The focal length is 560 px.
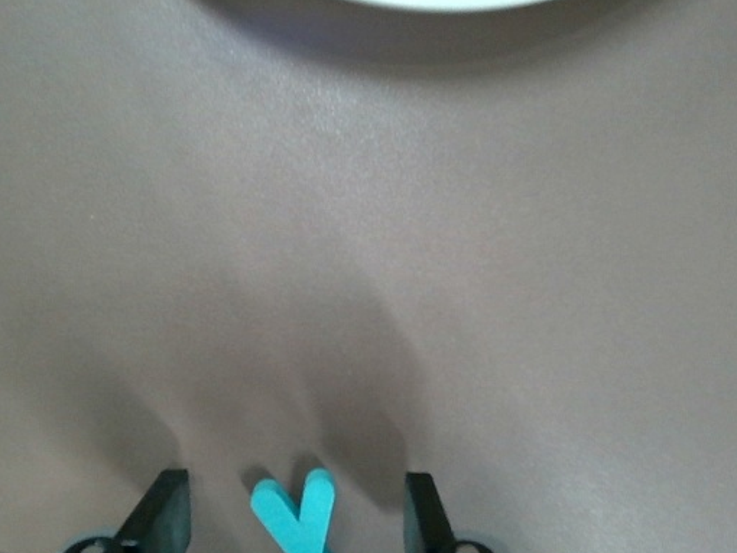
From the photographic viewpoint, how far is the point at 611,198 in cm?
15.9

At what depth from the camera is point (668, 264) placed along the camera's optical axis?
16.1 centimetres

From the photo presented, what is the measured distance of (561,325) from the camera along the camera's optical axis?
0.160m

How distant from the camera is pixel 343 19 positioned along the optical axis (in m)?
0.153

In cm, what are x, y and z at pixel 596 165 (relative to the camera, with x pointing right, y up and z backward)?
(6.3, 3.1, -15.9)

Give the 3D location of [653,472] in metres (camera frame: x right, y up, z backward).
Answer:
(0.083, -0.057, -0.163)

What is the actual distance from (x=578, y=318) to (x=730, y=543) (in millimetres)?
82

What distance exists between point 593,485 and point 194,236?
0.134 metres

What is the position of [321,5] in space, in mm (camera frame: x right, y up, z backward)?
(-13, 73, -152)

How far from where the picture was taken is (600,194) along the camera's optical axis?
0.522 feet

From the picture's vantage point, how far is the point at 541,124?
0.516 feet

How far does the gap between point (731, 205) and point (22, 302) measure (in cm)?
20.0

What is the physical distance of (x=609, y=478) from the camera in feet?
0.534

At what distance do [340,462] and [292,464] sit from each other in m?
0.014

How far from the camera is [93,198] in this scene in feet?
0.493

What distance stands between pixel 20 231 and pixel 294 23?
0.309 ft

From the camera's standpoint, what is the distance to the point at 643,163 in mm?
159

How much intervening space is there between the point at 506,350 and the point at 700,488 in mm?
71
